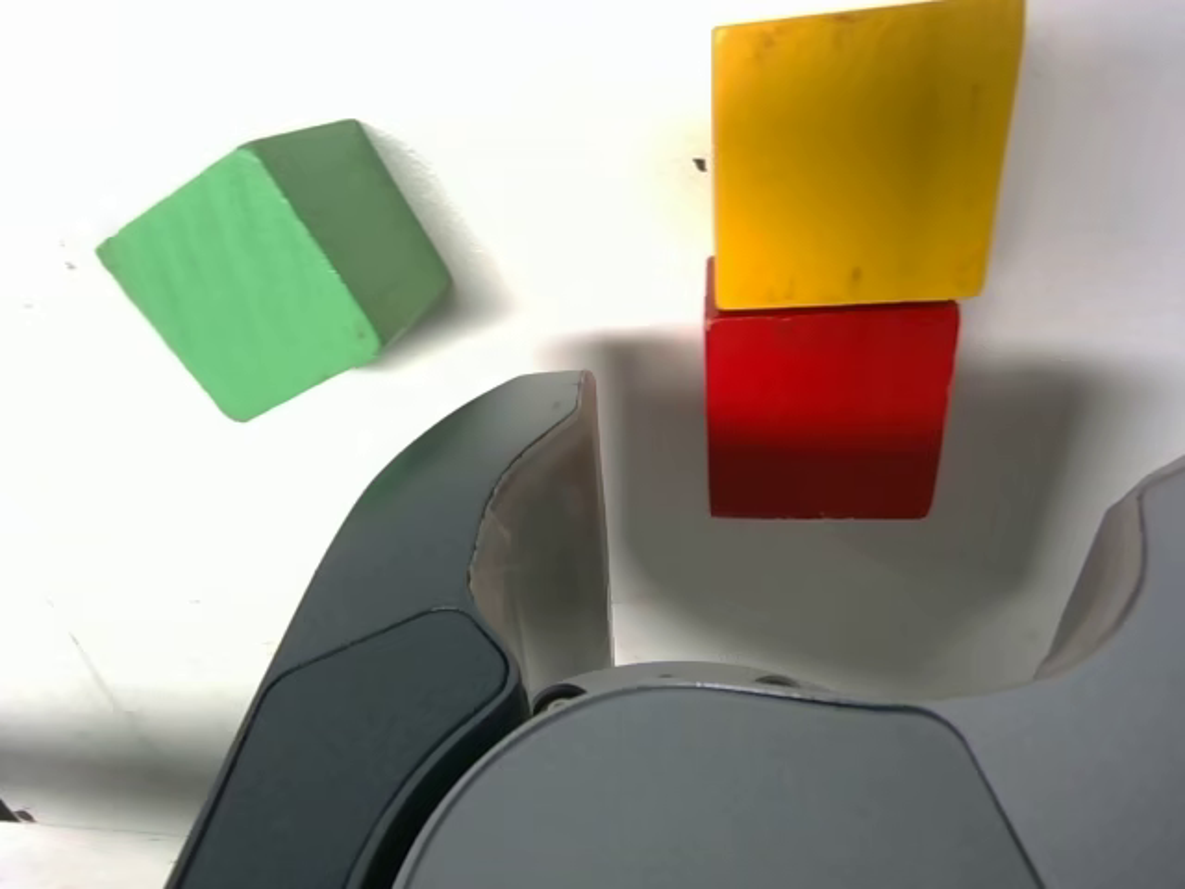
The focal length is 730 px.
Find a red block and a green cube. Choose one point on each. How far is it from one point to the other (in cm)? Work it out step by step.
Red block: pixel (824, 397), depth ≈ 12.2 cm
Green cube: pixel (286, 263), depth ≈ 12.3 cm
Offset across the image ≈ 9.4 cm
Depth offset = 12.3 − 12.2 = 0.1 cm
Total distance = √(offset across the image² + depth offset²) = √(9.4² + 0.1²) = 9.4 cm
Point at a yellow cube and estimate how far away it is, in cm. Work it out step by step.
Location: (861, 121)
Opposite edges: (716, 157), (1004, 151)
Apparent size = √((1004 − 716)² + (157 − 151)²) = 288 px
True size ≈ 3.9 cm
Distance from the camera = focal length × true size / apparent size = 730 × 3.9 / 288 = 9.9 cm
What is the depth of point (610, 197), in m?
0.148
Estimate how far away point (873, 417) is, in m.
0.122
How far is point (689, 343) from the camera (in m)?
0.161
